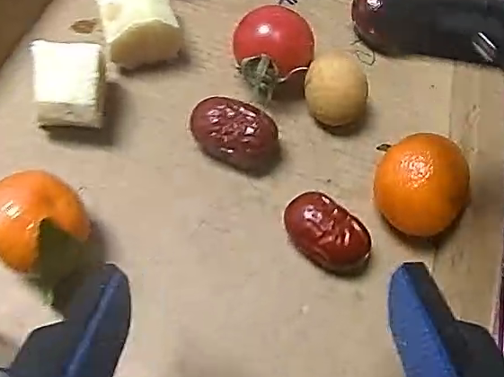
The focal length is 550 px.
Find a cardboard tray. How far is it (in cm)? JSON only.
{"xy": [252, 351], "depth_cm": 16.7}
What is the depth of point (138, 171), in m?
0.198
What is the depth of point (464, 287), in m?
0.167
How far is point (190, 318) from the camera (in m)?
0.171
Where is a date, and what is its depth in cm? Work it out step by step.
Pixel: (322, 230)
Edges: (288, 204), (365, 262)
Apparent size = √((365 − 288)² + (262 − 204)²) = 96 px
True size ≈ 3.2 cm
Distance from the camera = focal length × true size ÷ apparent size = 550 × 3.2 ÷ 96 = 18.3 cm
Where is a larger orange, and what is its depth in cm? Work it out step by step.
Pixel: (422, 177)
Edges: (421, 133), (421, 237)
Apparent size = 237 − 133 = 104 px
True size ≈ 3.6 cm
Distance from the camera = focal length × true size ÷ apparent size = 550 × 3.6 ÷ 104 = 19.0 cm
